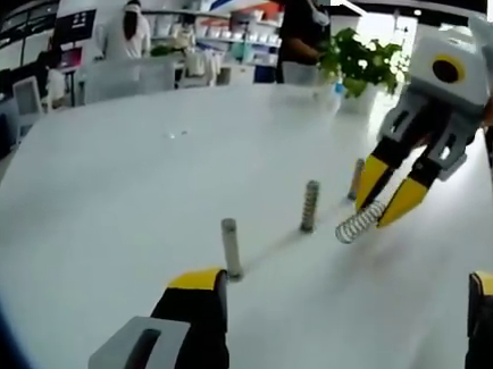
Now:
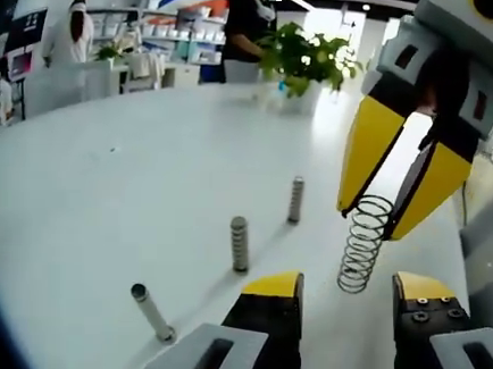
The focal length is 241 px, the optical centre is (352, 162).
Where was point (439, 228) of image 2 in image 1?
[479, 217]
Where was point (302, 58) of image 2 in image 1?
[359, 62]
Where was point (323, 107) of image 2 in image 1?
[378, 108]
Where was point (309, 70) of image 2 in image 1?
[366, 74]
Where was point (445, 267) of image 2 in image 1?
[481, 248]
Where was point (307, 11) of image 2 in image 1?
[359, 16]
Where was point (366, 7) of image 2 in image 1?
[417, 12]
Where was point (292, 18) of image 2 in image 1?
[346, 23]
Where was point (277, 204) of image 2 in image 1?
[339, 184]
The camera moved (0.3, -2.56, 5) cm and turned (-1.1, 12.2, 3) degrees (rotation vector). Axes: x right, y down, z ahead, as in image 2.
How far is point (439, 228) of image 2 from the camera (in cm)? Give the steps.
In image 1: (479, 217)
Lens distortion: too large to triangulate
Depth ≈ 33.5 cm
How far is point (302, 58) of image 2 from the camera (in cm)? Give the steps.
In image 1: (359, 62)
Lens distortion: too large to triangulate
Depth ≈ 78.0 cm
